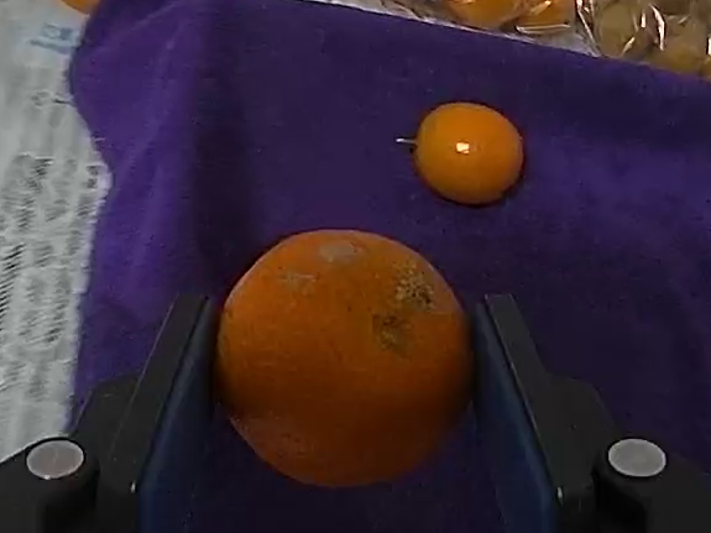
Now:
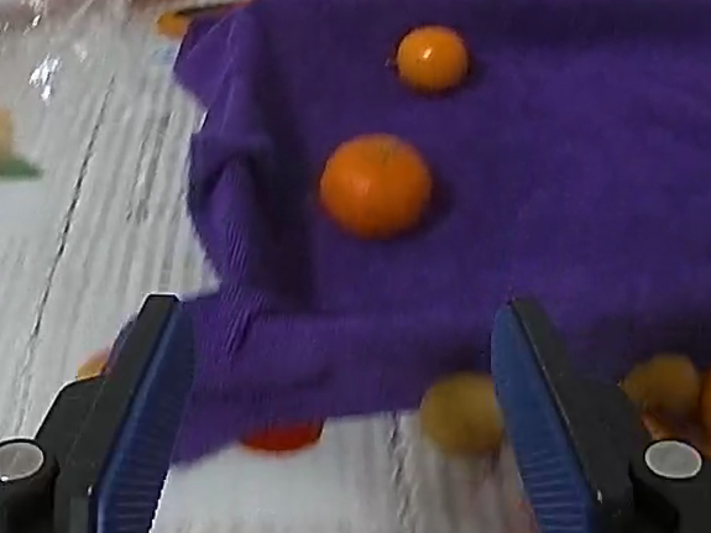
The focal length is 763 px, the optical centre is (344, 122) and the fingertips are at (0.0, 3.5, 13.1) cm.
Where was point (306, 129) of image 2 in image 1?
[263, 235]
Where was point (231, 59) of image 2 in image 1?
[163, 113]
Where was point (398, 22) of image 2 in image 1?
[422, 80]
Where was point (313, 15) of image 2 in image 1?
[302, 36]
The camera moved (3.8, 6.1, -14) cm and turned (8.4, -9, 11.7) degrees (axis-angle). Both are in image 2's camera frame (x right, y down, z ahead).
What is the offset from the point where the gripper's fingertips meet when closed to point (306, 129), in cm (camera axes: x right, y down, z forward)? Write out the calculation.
In image 1: (263, 235)
Lens distortion: small
Without the rotation = (263, 235) rotated by (-8.4, 9, -11.7) degrees = (419, 354)
Disparity in y = 354 - 129 = 225 px
Pixels from centre = 354 - 122 = 232 px
Depth = (focal length * move down - pixels from centre * move ahead) / disparity = (763 * 6.1 - 232 * (-14)) / 225 = (4654.3 - (-3248)) / 225 = 7902.3 / 225 = 35.1 cm
Right of the camera = (x - centre x) * depth / focal length = (306 - 344) * 35.1 / 763 = -1.7 cm
Down from the camera = (y - centre y) * depth / focal length = (129 - 122) * 35.1 / 763 = 0.3 cm
From the fingertips = (right, down, depth) - fingertips = (-1.7, 0.3, 35.1) - (0.0, 3.5, 13.1) = (-1.7, -3.2, 22.0) cm
Between the fingers? no
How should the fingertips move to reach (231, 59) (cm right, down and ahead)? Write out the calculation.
In image 1: (163, 113)
Lens distortion: small
Without the rotation = (163, 113) rotated by (-8.4, 9, -11.7) degrees = (297, 248)
Disparity in y = 248 - 59 = 189 px
Pixels from centre = 248 - 122 = 126 px
Depth = (focal length * move down - pixels from centre * move ahead) / disparity = (763 * 6.1 - 126 * (-14)) / 189 = (4654.3 - (-1764)) / 189 = 6418.3 / 189 = 34.0 cm
Right of the camera = (x - centre x) * depth / focal length = (231 - 344) * 34.0 / 763 = -5.0 cm
Down from the camera = (y - centre y) * depth / focal length = (59 - 122) * 34.0 / 763 = -2.8 cm
From the fingertips = (right, down, depth) - fingertips = (-5.0, -2.8, 34.0) - (0.0, 3.5, 13.1) = (-5.0, -6.3, 20.9) cm
Between the fingers? no
